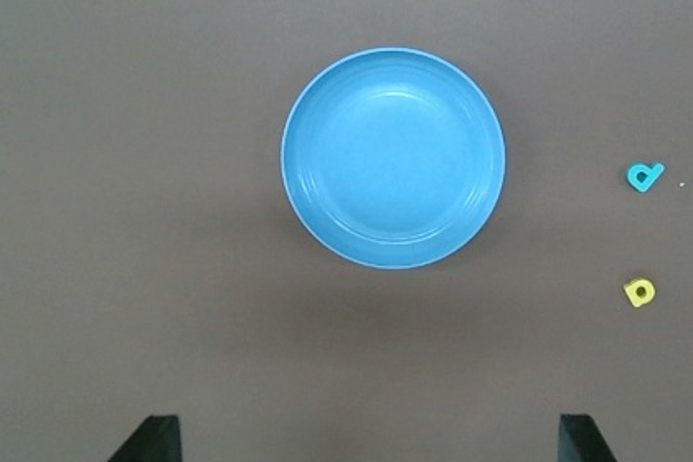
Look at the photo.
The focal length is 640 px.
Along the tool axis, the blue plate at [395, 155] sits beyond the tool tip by 42.4cm.
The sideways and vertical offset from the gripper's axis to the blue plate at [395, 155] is 0.6cm left and 5.4cm up.
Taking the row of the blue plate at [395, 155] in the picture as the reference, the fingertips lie below it.
